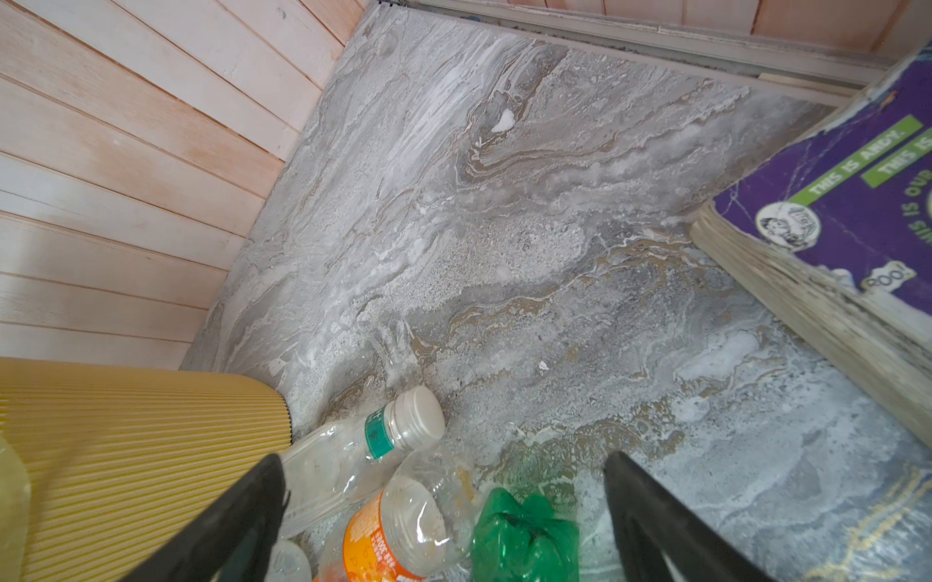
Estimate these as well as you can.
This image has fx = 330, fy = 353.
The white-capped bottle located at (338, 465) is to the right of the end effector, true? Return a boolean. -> false
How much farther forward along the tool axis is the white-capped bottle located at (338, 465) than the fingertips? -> 3.9 inches
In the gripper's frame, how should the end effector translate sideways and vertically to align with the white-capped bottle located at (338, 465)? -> 3.3 inches to the left, 5.2 inches down
